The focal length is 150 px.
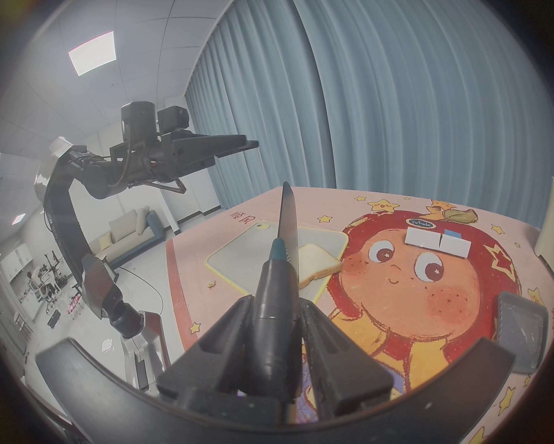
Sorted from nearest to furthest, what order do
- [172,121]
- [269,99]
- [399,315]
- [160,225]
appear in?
[399,315] < [172,121] < [269,99] < [160,225]

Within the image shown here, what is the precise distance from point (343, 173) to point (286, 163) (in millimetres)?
584

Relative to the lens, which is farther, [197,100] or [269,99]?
[197,100]

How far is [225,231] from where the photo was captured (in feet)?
1.423

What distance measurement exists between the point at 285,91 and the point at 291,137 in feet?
1.239

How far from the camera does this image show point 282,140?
122.0 centimetres

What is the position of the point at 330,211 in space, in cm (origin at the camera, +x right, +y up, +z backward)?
(14.1, 2.9, -38.3)

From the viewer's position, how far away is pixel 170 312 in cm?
103.5

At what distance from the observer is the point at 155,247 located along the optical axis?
241.1cm

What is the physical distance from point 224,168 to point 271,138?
143.3cm

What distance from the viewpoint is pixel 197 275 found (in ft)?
0.890

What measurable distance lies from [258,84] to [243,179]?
1.258 metres

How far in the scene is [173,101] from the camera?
2382 mm

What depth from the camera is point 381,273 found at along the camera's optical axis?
178 mm

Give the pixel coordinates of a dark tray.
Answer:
(522, 329)

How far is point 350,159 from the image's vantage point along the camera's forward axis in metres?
0.868

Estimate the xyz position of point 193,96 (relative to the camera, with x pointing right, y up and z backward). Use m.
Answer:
(-1.659, 2.474, -2.169)

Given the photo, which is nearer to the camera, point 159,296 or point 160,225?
point 159,296
